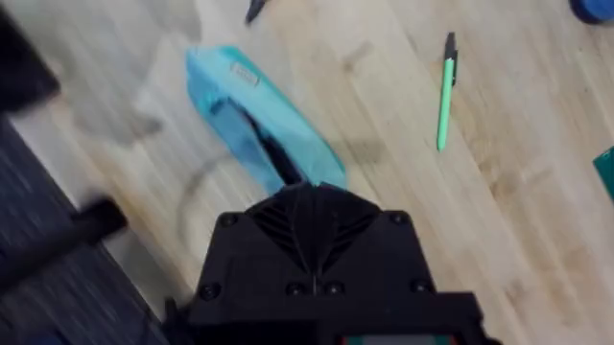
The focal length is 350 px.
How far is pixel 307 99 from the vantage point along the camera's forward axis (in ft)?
1.39

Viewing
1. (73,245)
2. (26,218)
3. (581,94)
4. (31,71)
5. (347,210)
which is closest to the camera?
(347,210)

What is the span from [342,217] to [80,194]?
14.65 inches

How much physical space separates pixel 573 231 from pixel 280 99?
0.44 m

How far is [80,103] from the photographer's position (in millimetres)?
398

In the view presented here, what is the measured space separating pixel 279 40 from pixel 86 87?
0.23 meters

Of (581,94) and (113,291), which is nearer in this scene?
(581,94)

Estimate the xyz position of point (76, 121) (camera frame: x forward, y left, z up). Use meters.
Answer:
(0.399, 0.268, 0.053)

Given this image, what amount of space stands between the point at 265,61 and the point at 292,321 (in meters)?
0.35

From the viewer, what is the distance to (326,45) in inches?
16.54

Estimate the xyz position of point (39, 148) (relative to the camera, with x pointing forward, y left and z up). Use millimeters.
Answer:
(399, 309, 22)

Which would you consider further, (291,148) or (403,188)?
(403,188)

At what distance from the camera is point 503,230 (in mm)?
473

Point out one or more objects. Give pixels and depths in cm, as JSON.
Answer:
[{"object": "open bag", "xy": [261, 122], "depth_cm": 33.8}]

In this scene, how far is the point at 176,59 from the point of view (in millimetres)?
404

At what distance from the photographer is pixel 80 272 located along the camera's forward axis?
1266 millimetres

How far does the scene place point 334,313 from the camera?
0.11 meters

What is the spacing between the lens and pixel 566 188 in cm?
47.6
